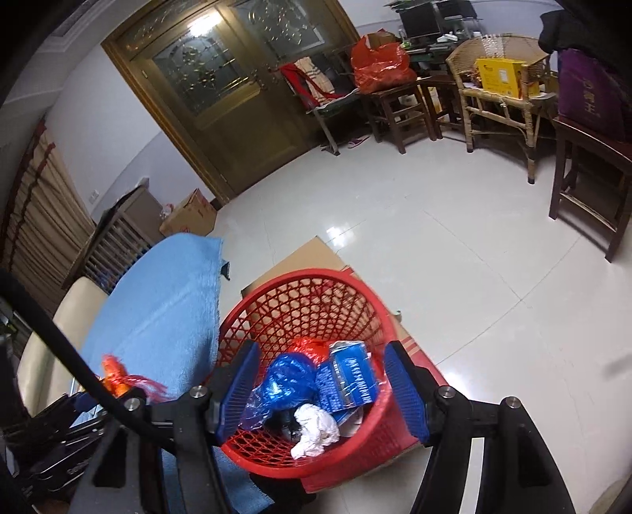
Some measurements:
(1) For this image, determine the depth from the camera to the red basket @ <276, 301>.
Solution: Looking through the camera, the red basket @ <276, 301> is about 33.7 cm away.
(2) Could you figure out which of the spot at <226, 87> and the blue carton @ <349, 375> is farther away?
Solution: Comparing the blue carton @ <349, 375> and the spot at <226, 87>, the more distant object is the spot at <226, 87>.
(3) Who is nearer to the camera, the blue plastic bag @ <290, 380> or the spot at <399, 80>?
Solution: Comparing the blue plastic bag @ <290, 380> and the spot at <399, 80>, the smaller distance from the camera belongs to the blue plastic bag @ <290, 380>.
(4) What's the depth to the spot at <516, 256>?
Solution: The z-distance from the camera to the spot at <516, 256> is 69.9 cm.
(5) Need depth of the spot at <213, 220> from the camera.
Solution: Looking through the camera, the spot at <213, 220> is about 227.5 cm away.
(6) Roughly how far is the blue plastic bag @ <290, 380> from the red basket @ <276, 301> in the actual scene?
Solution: The Euclidean distance from the blue plastic bag @ <290, 380> to the red basket @ <276, 301> measures 12.3 cm.
